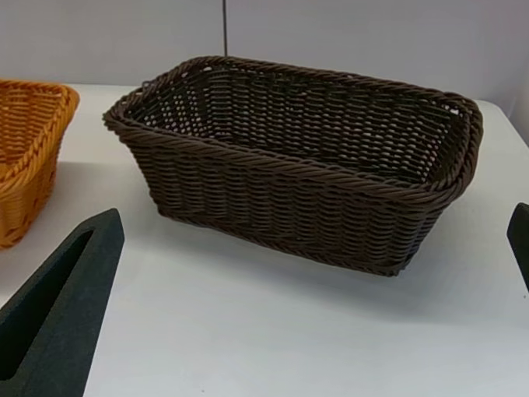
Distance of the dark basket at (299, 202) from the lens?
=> Looks like 14.2 in.
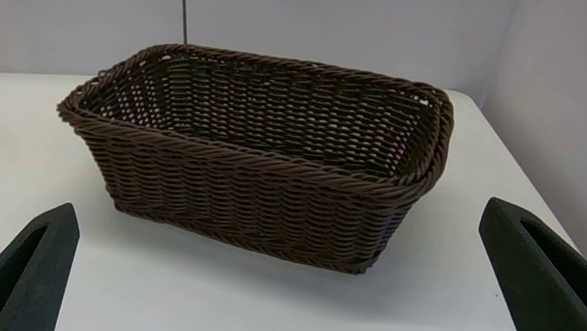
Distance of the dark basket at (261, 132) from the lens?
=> Looks like 20.3 in.
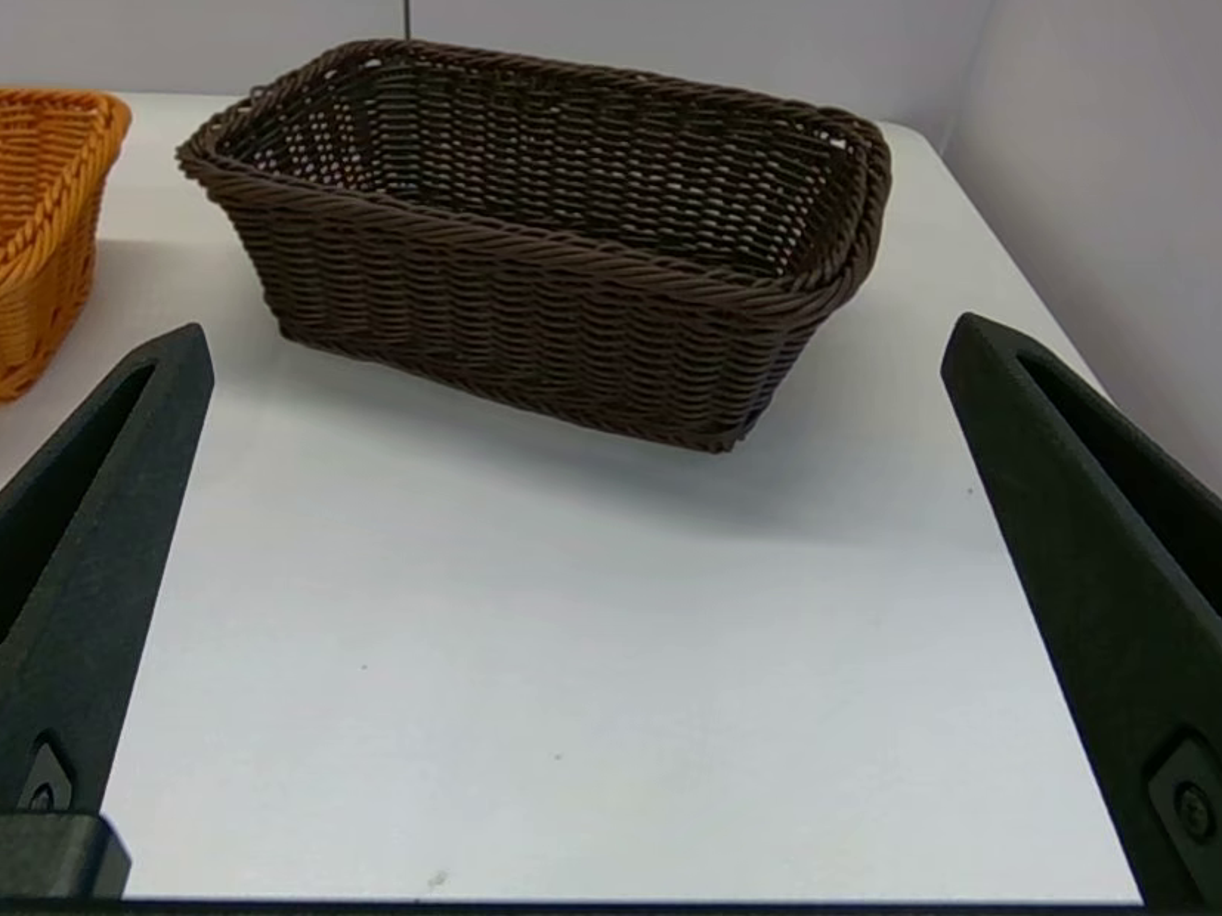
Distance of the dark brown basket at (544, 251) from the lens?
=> Looks like 13.3 in.
